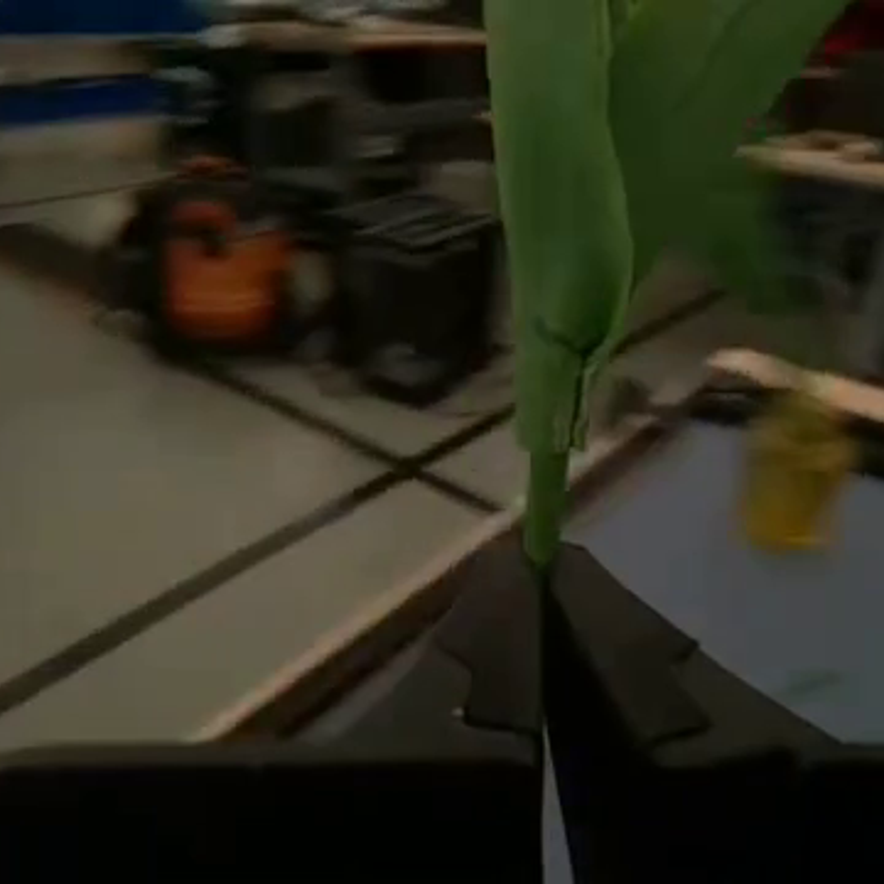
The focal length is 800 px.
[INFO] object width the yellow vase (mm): 64
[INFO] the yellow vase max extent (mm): 111
